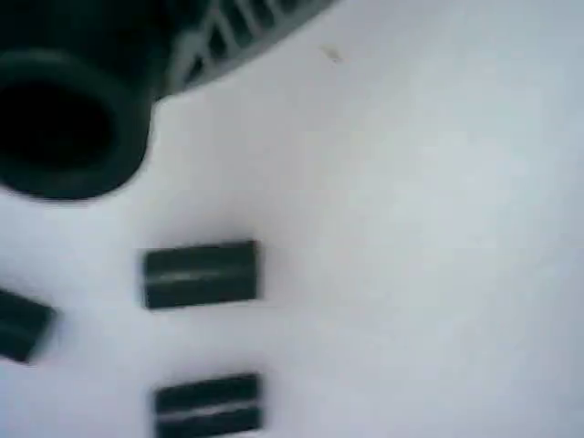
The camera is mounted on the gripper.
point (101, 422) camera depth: 8.6 inches
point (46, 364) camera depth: 9.0 inches
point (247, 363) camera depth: 9.1 inches
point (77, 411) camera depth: 8.7 inches
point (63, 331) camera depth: 9.2 inches
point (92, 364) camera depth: 9.0 inches
